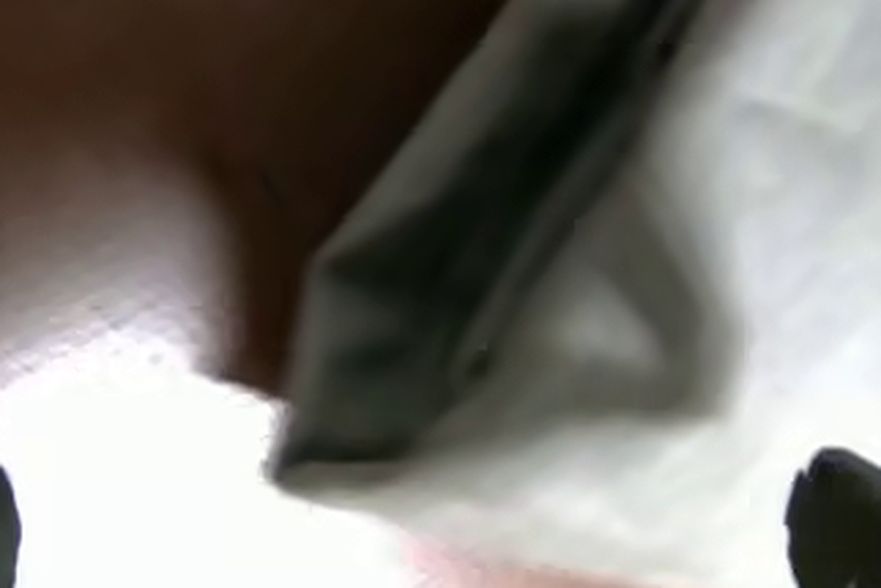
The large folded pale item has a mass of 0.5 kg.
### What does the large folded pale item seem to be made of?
fabric

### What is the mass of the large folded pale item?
0.5 kg

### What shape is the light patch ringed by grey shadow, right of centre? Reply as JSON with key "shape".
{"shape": "triangle"}

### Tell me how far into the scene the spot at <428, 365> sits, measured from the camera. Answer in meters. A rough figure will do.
0.14

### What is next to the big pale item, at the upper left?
a dark brown surface

